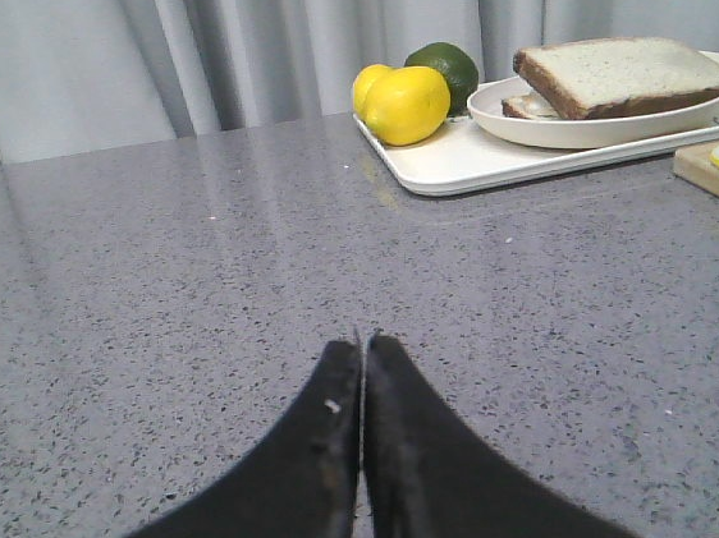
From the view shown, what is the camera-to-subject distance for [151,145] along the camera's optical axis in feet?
2.188

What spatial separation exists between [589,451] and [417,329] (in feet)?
0.303

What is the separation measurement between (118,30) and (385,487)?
2.163 ft

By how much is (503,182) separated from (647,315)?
17.1 cm

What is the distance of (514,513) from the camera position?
65 mm

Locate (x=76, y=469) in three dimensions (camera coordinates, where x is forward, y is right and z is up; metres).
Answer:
(0.232, -0.102, -0.072)

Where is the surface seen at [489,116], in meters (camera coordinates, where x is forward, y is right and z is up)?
(0.469, 0.098, 0.115)

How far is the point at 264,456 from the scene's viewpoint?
0.255 ft

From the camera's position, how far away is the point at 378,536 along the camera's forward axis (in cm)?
9.6

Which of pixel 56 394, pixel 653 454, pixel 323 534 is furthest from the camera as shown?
pixel 56 394

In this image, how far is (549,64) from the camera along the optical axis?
18.71 inches

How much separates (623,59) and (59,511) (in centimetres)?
47.1

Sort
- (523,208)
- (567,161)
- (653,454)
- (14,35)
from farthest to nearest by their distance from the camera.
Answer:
(14,35) > (567,161) > (523,208) > (653,454)

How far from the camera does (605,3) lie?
717 mm

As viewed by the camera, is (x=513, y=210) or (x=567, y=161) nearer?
(x=513, y=210)

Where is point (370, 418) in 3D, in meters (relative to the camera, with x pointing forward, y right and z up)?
(0.104, 0.002, -0.024)

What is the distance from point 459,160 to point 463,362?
25.9cm

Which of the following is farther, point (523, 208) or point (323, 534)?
point (523, 208)

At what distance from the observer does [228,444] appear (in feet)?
0.761

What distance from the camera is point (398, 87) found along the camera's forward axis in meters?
0.504

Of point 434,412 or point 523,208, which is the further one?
point 523,208

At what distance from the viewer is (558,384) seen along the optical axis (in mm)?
232

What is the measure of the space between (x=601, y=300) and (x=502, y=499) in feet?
0.740
